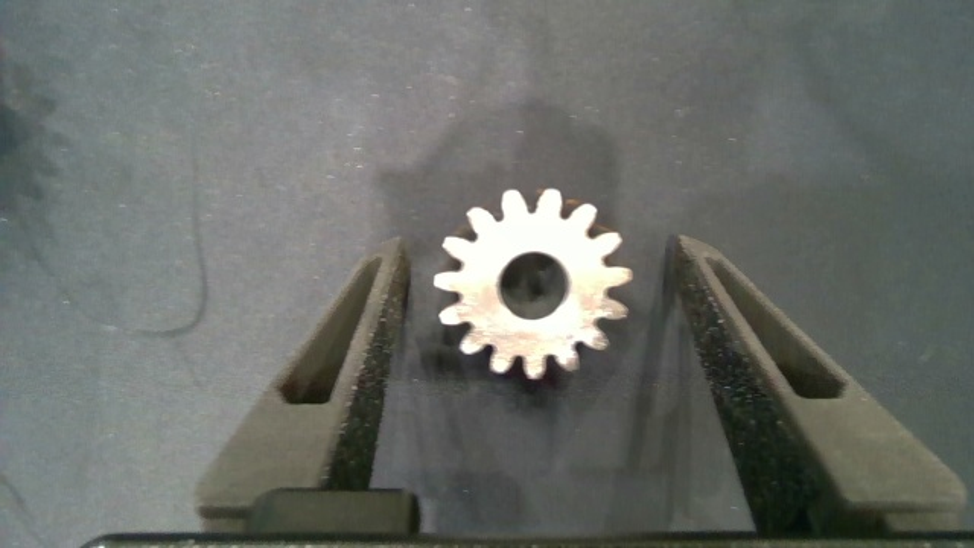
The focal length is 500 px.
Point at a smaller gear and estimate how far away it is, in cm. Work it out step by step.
Position in the image: (542, 236)
Endpoints: (520, 354), (548, 189)
Apparent size = sqrt((548 - 520)**2 + (354 - 189)**2) = 167 px
Actual size ~ 3.6 cm
Depth = focal length * actual size / apparent size = 500 * 3.6 / 167 = 10.8 cm
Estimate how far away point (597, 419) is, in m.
0.138
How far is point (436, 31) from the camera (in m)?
0.120
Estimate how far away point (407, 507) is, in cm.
6.0
